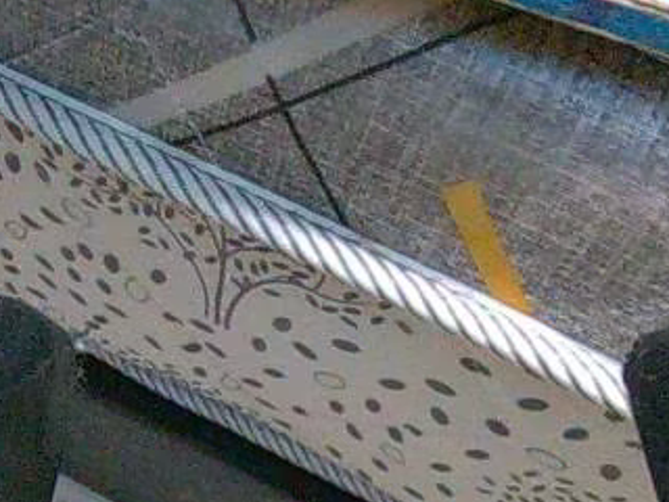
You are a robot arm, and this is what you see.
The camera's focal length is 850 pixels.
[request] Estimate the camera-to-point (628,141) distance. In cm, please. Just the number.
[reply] 16.1
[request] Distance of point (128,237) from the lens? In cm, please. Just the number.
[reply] 22.9
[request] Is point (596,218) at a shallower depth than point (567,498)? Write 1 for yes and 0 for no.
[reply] 1
